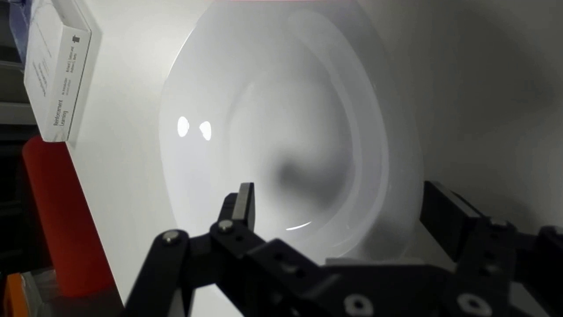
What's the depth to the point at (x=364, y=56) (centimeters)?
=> That's 17 centimeters.
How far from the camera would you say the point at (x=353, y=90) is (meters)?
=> I'd estimate 0.18 meters.
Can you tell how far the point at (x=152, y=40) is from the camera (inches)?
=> That's 14 inches.
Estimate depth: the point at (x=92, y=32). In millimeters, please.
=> I'd say 456 millimeters.
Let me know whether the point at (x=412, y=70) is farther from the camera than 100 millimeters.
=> Yes
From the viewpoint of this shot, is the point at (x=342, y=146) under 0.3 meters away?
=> Yes
